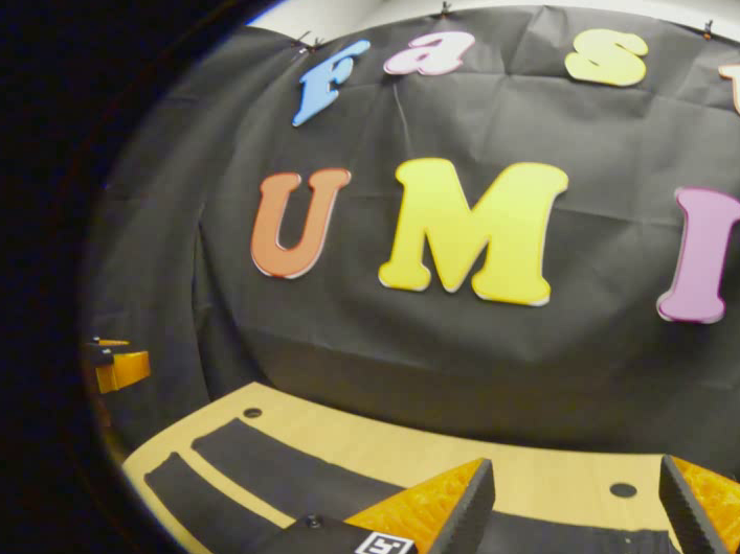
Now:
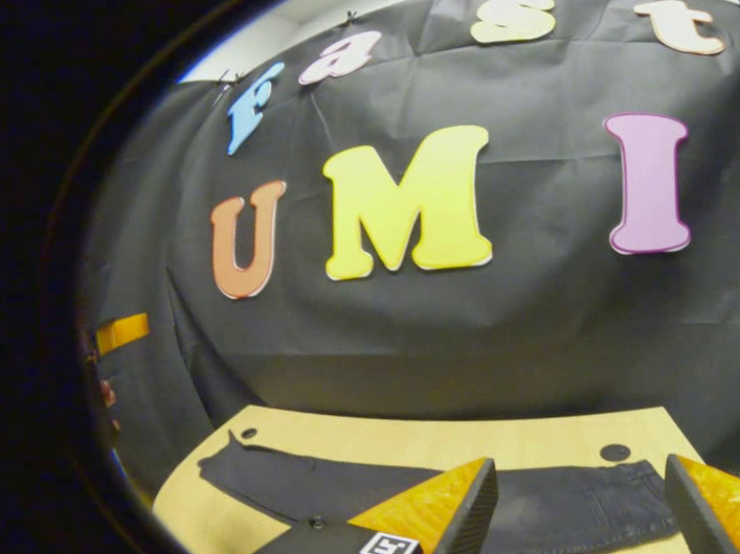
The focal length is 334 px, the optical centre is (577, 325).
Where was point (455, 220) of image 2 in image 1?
[521, 257]
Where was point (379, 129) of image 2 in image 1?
[461, 146]
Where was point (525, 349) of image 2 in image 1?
[557, 388]
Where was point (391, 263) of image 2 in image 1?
[449, 284]
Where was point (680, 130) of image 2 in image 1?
[739, 210]
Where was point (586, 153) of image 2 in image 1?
[653, 218]
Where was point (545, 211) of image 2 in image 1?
[605, 267]
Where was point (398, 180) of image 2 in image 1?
[472, 204]
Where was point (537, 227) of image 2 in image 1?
[594, 280]
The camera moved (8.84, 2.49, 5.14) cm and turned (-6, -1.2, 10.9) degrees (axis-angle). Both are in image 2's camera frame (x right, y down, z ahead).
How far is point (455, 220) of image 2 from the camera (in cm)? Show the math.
Match in image 1: (521, 257)
Lens distortion: too large to triangulate
Depth ≈ 50.1 cm
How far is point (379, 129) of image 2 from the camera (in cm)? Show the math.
Match in image 1: (461, 146)
Lens distortion: too large to triangulate
Depth ≈ 43.6 cm
